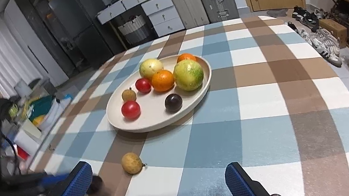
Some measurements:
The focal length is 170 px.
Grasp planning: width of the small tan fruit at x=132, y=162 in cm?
Approximately 2.9 cm
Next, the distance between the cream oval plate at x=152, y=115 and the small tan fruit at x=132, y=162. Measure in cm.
Approximately 10.9 cm
